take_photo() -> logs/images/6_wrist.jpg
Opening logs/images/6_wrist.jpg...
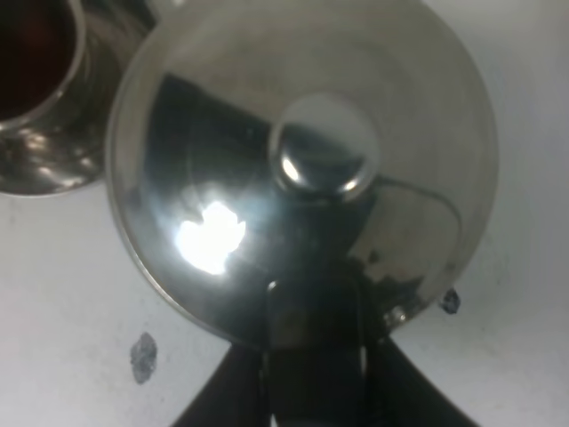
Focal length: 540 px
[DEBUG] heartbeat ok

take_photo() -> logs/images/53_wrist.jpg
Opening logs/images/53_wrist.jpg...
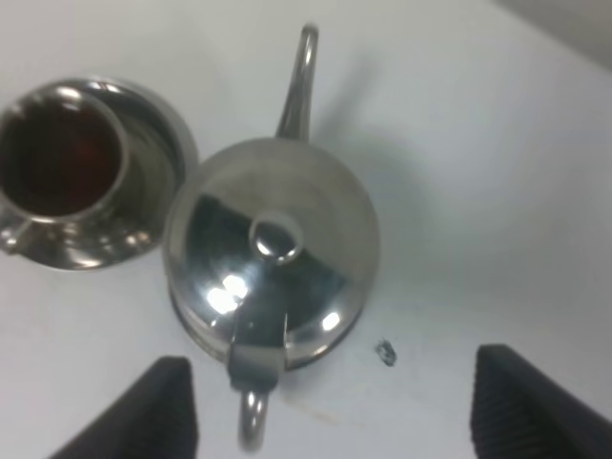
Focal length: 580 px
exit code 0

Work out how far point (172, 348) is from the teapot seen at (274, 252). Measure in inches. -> 4.6
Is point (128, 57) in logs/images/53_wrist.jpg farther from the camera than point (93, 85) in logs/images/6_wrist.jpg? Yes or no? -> Yes.
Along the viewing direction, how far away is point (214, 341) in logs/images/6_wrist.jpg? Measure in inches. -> 7.7
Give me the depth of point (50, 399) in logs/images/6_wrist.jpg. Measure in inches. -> 7.6
